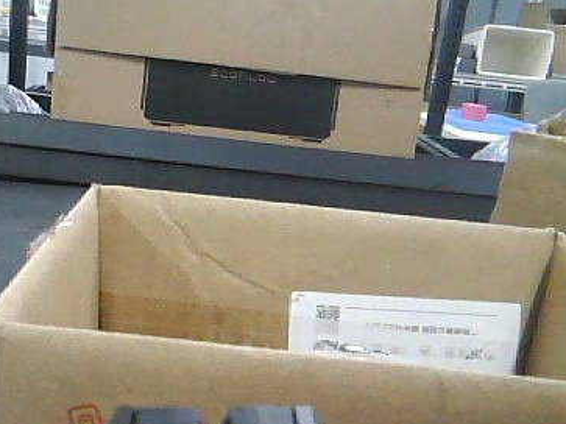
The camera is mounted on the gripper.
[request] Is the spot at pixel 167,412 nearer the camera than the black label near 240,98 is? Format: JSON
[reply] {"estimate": true}
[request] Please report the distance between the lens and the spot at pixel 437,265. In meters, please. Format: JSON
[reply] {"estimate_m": 0.38}
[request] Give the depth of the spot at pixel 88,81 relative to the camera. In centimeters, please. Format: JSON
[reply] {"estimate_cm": 97}
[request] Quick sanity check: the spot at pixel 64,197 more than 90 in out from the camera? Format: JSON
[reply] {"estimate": false}
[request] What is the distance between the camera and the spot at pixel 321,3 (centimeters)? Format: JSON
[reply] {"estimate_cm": 98}
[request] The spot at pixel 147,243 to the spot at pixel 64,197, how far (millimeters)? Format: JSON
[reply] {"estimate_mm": 552}
